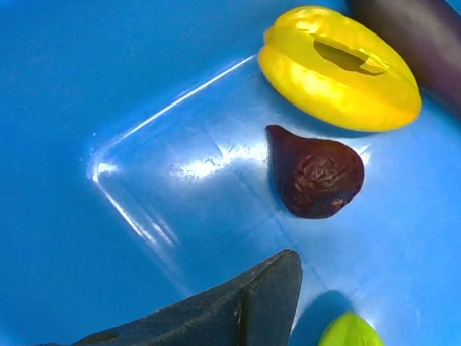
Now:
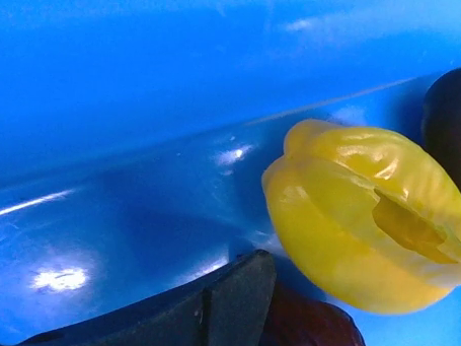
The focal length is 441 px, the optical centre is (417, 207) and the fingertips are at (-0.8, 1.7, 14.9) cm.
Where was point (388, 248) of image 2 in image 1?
[334, 69]
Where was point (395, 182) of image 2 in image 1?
[323, 28]
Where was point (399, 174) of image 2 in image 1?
[325, 24]
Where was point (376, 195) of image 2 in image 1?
[311, 36]
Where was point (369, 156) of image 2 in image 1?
[307, 19]
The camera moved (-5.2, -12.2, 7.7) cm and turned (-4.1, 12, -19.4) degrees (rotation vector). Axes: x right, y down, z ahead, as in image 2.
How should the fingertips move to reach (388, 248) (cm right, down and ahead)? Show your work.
Match in image 1: (334, 69)
Lens distortion: small
With the camera's turn undone = (334, 69) rotated by (4.1, -12, 19.4) degrees = (293, -12)
Disparity in y = -12 - 248 = -260 px
Pixels from centre = -12 - 207 = -219 px
Depth = (focal length · move down - pixels from centre · move ahead) / disparity = (441 · (-12.2) - (-219) · 7.7) / (-260) = (-5380.2 - (-1686.3)) / (-260) = -3693.9 / (-260) = 14.2 cm
Right of the camera = (x - centre x) · depth / focal length = (388 - 417) · 14.2 / 441 = -0.9 cm
Down from the camera = (y - centre y) · depth / focal length = (248 - 207) · 14.2 / 441 = 1.3 cm
From the fingertips = (right, down, depth) - fingertips = (-0.9, 1.3, 14.2) - (-0.8, 1.7, 14.9) = (-0.1, -0.4, -0.7) cm
Would the fingertips close on that exact spot? yes
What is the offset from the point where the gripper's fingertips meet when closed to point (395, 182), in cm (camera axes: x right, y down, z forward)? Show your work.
Match in image 1: (323, 28)
Lens distortion: small
With the camera's turn undone = (323, 28) rotated by (4.1, -12, 19.4) degrees = (296, -60)
Disparity in y = -60 - 182 = -242 px
Pixels from centre = -60 - 207 = -267 px
Depth = (focal length · move down - pixels from centre · move ahead) / disparity = (441 · (-12.2) - (-267) · 7.7) / (-242) = (-5380.2 - (-2055.9)) / (-242) = -3324.3 / (-242) = 13.7 cm
Right of the camera = (x - centre x) · depth / focal length = (395 - 417) · 13.7 / 441 = -0.7 cm
Down from the camera = (y - centre y) · depth / focal length = (182 - 207) · 13.7 / 441 = -0.8 cm
From the fingertips = (right, down, depth) - fingertips = (-0.7, -0.8, 13.7) - (-0.8, 1.7, 14.9) = (0.1, -2.5, -1.2) cm
Would the fingertips close on that exact spot? no
